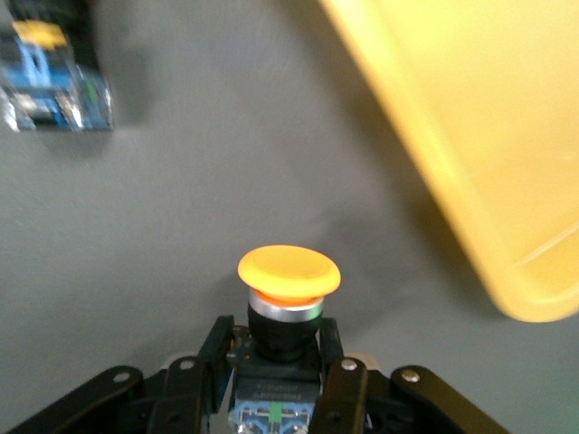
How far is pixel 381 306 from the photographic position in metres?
0.224

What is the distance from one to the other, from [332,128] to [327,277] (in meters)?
0.094

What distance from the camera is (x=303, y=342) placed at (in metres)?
0.135

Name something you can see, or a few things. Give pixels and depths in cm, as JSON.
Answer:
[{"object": "yellow button", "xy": [288, 277], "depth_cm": 12.9}]

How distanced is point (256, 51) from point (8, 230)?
0.163m

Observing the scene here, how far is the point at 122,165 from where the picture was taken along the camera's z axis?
186 millimetres

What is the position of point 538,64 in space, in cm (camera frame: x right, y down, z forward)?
(14.0, -8.7, 19.7)

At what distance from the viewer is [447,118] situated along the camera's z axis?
0.646ft

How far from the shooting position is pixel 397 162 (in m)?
0.203

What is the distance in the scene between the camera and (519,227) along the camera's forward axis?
0.219 m

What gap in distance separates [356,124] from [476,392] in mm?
210

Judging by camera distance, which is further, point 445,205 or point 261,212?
point 261,212

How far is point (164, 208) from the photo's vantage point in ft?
0.637

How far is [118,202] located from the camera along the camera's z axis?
0.624ft

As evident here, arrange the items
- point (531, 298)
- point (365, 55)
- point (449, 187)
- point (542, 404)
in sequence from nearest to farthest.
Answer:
point (365, 55) < point (449, 187) < point (531, 298) < point (542, 404)

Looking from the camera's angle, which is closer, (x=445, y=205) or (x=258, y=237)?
(x=445, y=205)

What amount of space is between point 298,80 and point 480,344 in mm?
212

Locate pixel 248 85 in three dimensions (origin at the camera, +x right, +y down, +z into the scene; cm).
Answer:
(-2.3, -7.0, 18.4)
